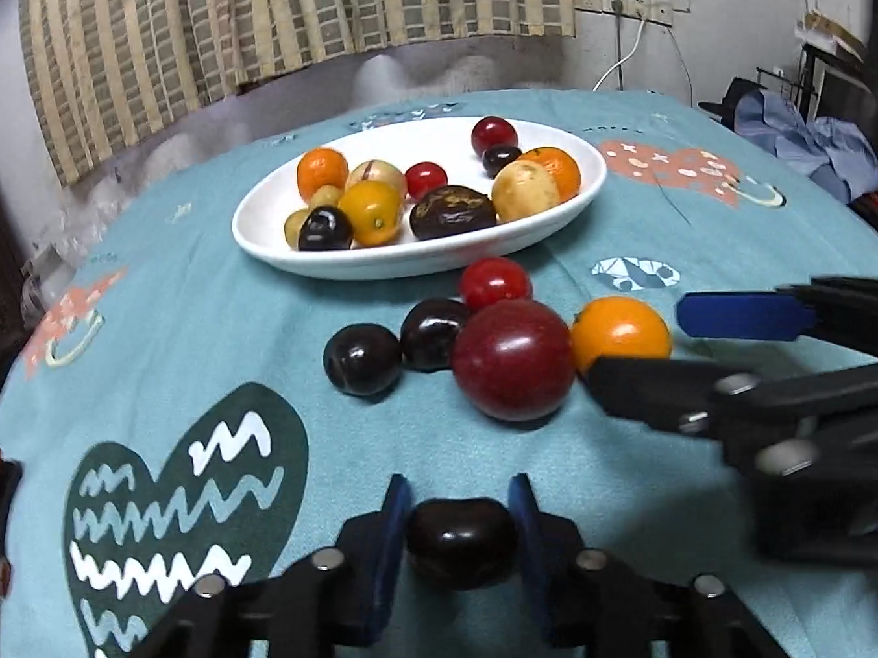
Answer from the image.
Assuming they are the same real size, which would fill less of this camera's frame, the small round fruit at [495, 281] or the dark plum? -> The small round fruit.
Which side of the orange at [620, 335] do I nudge, right or left, so it ends up farther from the middle of the image? -> Left.
Suppose the dark plum got nudged directly away from the orange at [620, 335]. Would it move to the right or left in the image? -> Left.
Sliding a ruler held flat across the picture from its top edge downward, which of the small round fruit at [495, 281] or the dark plum does the ruler reach first? -> The small round fruit.
